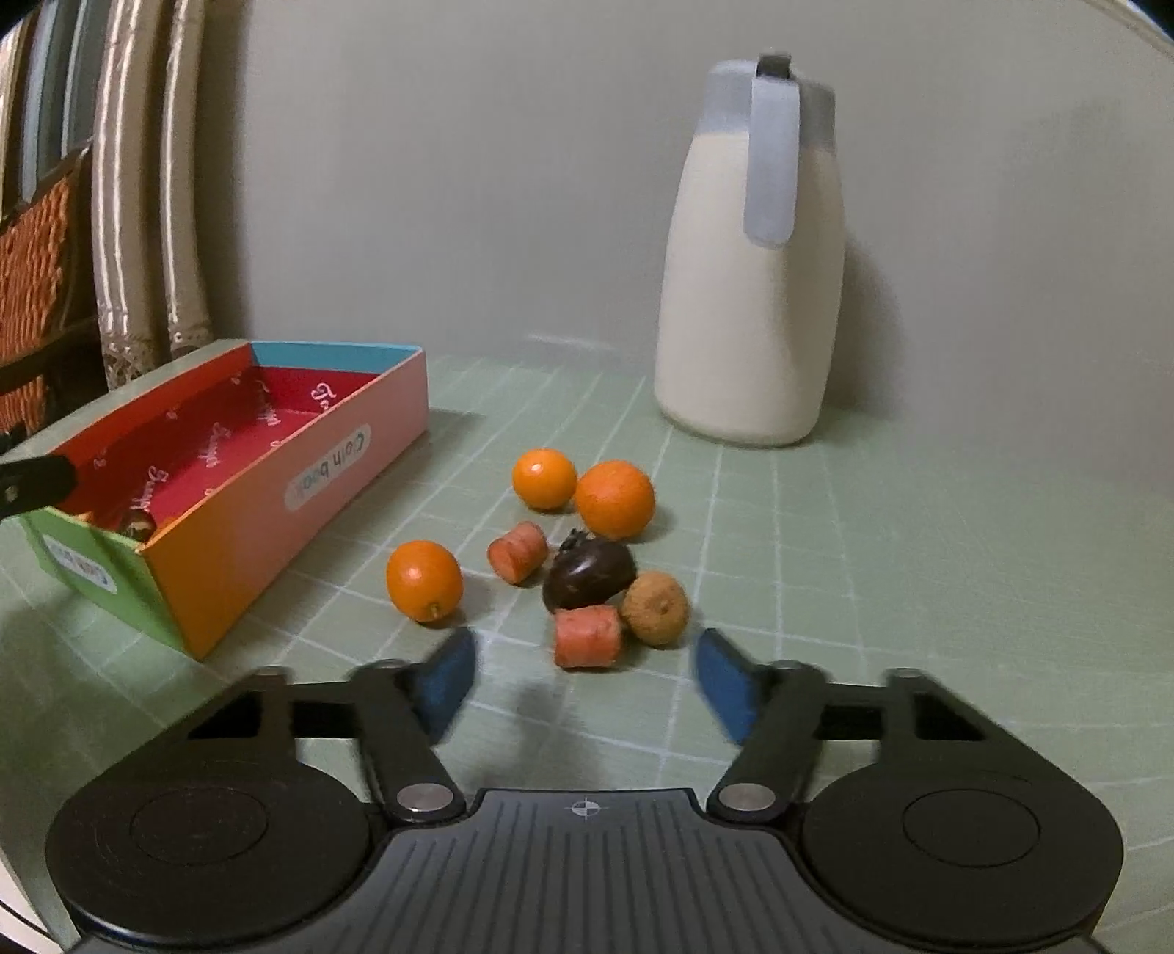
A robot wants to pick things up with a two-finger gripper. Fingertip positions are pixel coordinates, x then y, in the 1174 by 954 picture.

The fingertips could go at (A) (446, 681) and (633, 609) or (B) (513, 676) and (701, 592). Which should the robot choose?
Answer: B

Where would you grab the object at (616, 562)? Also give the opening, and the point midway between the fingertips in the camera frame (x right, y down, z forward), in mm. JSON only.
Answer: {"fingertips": [[506, 598], [725, 625]], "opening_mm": 88, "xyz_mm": [12, 42, 214]}

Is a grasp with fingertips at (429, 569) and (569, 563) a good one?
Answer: No

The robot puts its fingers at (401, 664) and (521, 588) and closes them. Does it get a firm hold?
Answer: No

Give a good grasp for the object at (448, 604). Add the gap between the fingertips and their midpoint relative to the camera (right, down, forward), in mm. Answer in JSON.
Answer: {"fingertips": [[371, 640], [479, 565]], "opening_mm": 62, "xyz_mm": [-64, 38, 217]}

